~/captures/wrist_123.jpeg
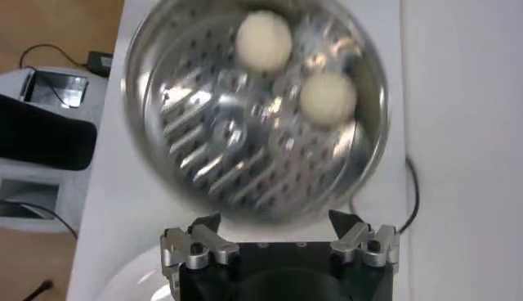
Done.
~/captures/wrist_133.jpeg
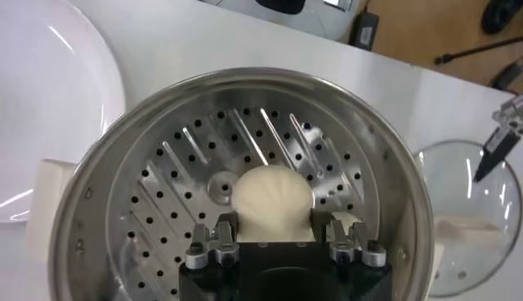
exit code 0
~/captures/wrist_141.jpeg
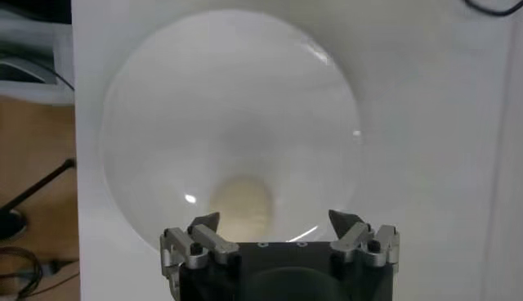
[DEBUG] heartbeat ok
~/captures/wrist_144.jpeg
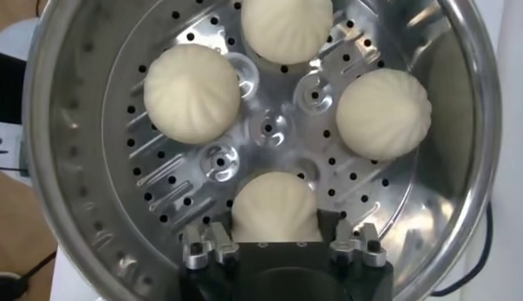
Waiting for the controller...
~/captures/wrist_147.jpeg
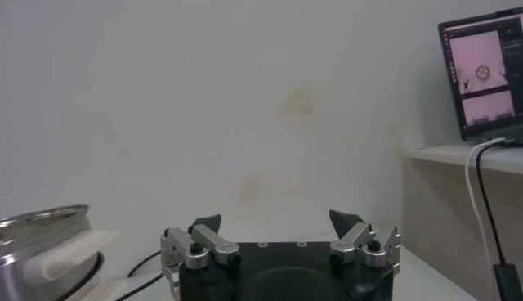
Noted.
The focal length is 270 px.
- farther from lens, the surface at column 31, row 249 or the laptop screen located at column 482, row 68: laptop screen located at column 482, row 68
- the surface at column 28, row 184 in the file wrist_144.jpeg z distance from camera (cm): 86
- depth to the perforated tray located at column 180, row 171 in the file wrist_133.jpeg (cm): 26
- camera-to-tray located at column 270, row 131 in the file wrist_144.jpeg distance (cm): 24
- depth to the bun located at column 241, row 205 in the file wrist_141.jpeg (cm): 35
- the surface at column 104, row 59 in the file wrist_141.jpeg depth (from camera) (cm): 32
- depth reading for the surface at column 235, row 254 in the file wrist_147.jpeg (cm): 14
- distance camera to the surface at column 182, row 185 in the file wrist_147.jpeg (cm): 62
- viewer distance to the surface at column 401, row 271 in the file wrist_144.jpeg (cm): 19
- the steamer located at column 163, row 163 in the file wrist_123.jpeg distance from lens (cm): 32
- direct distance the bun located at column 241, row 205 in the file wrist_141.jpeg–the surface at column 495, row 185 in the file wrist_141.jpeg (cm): 39
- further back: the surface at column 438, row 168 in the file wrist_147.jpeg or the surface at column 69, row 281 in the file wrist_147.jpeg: surface at column 438, row 168 in the file wrist_147.jpeg
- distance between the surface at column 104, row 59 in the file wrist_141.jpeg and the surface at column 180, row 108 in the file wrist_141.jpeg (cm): 10
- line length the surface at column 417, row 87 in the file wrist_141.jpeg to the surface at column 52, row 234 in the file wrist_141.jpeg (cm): 126
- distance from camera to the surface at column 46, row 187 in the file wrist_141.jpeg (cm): 98
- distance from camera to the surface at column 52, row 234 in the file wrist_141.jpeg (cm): 101
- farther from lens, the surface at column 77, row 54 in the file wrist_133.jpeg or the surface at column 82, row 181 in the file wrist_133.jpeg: surface at column 77, row 54 in the file wrist_133.jpeg
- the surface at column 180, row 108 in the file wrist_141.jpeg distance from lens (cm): 33
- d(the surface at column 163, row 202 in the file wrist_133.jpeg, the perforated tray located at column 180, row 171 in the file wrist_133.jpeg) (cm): 3
